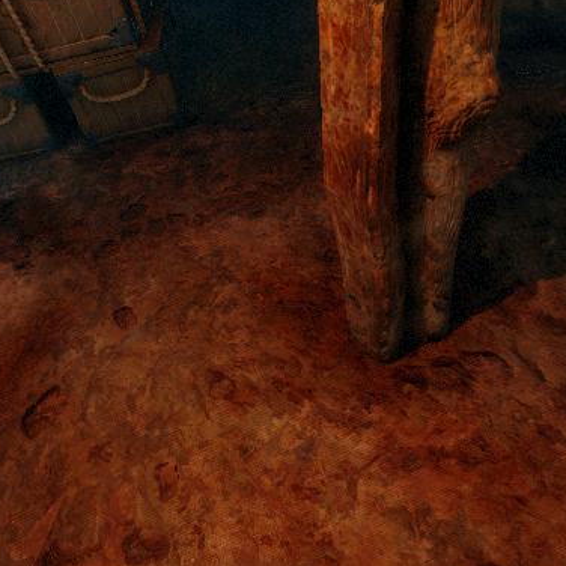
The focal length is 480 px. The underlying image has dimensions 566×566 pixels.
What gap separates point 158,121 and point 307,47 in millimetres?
1808

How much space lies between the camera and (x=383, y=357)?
96.4 inches

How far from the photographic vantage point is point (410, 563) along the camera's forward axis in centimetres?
190

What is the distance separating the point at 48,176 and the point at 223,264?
2.13 m

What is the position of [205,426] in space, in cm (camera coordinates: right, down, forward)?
(-39, 68, 234)

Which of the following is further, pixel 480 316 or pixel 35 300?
pixel 35 300

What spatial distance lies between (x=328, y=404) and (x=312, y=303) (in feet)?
2.26

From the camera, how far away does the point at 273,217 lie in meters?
3.38

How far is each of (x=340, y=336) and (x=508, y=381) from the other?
0.77 metres

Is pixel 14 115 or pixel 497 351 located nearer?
pixel 497 351

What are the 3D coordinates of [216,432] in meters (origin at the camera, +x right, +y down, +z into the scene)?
(-0.33, 0.70, 2.33)

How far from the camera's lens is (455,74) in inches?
57.1

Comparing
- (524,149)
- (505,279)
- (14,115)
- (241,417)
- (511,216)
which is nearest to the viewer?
(241,417)

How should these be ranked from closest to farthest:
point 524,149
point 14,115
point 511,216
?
point 511,216 < point 524,149 < point 14,115

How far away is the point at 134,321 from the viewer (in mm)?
2862

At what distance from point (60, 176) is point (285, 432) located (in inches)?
124

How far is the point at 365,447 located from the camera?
7.20ft

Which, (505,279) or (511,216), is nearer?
(505,279)

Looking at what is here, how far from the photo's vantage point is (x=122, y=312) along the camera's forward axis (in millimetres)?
2940

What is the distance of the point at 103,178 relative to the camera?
4002 mm

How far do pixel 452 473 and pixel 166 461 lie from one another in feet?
4.04

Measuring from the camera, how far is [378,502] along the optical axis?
2.05 metres

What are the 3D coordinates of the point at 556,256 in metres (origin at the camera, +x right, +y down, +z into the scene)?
(1.43, -0.16, 2.80)
